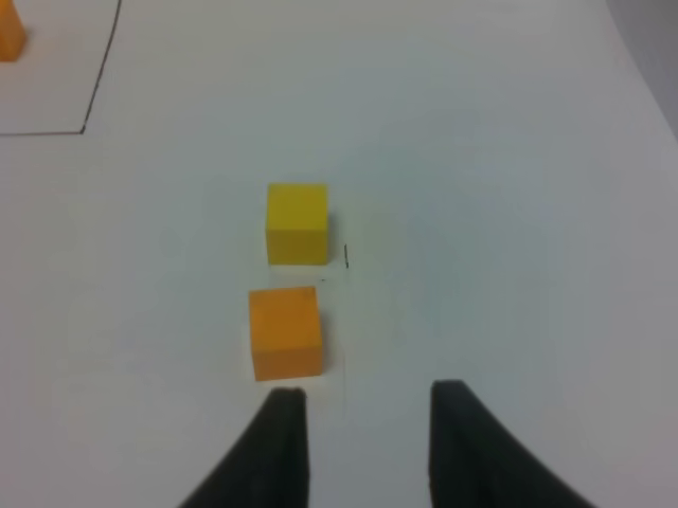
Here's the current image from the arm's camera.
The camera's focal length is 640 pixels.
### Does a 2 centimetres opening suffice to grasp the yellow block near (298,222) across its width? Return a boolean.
false

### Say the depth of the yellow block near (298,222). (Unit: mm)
398

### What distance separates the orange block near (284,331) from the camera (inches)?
14.1

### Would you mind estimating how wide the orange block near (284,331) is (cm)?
3.9

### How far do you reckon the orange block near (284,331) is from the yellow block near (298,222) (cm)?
7.4

